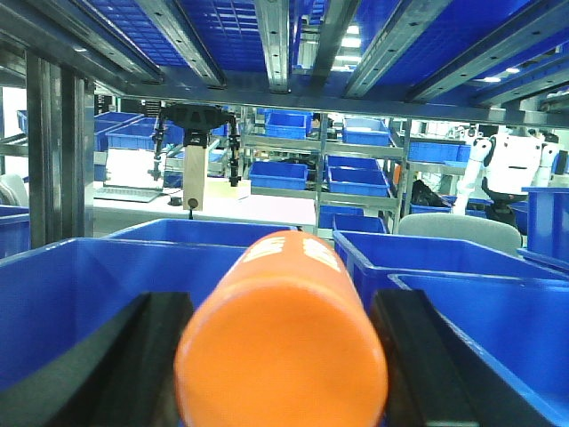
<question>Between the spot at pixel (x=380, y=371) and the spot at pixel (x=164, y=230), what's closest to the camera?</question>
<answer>The spot at pixel (x=380, y=371)</answer>
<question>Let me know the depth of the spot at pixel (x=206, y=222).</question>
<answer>About 106.4 centimetres</answer>
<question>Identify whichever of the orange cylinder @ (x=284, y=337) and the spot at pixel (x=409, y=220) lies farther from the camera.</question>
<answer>The spot at pixel (x=409, y=220)</answer>
